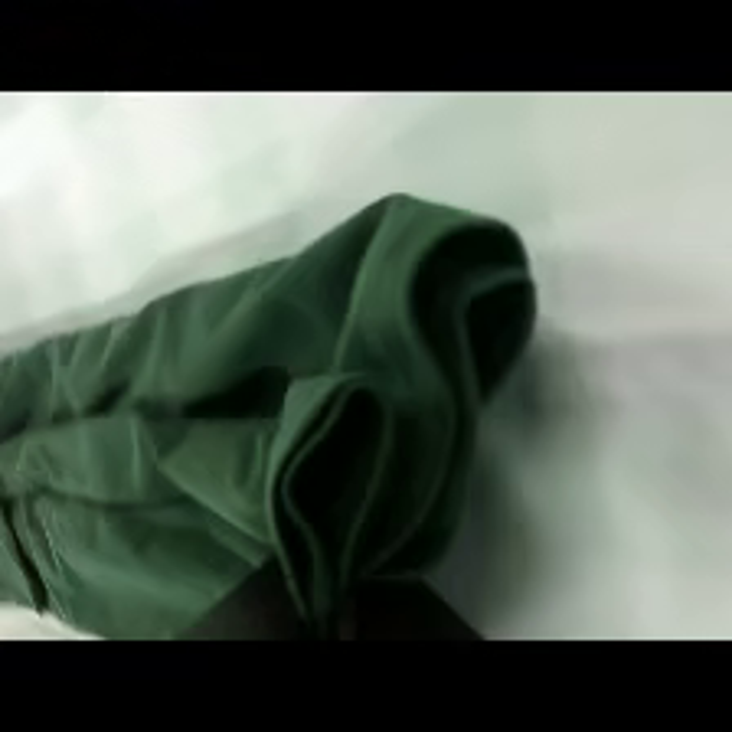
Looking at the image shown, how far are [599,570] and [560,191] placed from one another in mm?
85

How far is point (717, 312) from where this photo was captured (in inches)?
5.36

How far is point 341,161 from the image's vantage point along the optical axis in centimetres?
19.2

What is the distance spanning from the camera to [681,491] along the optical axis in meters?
0.152

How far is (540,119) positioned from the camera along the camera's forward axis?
5.92 inches

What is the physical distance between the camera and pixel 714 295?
0.445 feet

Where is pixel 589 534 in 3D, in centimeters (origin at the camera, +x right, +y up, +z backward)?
(6.2, -2.9, -17.1)

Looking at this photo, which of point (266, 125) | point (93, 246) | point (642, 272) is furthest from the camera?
point (93, 246)

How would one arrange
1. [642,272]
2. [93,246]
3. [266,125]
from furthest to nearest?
[93,246]
[266,125]
[642,272]

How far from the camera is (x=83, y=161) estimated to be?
298 mm

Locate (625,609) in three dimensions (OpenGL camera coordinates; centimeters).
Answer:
(7.0, -4.6, -17.0)

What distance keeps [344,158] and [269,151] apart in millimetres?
30

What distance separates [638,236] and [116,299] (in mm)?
222

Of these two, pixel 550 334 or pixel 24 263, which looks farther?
pixel 24 263

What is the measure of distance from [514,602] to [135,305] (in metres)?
0.187

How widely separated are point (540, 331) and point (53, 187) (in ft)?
0.790

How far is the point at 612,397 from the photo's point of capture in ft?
0.514

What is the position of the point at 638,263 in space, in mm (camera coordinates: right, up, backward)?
(61, 28, -144)

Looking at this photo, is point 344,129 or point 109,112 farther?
point 109,112

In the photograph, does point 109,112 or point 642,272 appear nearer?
point 642,272

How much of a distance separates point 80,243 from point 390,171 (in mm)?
183

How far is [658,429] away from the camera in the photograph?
0.152 meters

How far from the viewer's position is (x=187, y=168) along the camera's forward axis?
24.4 centimetres
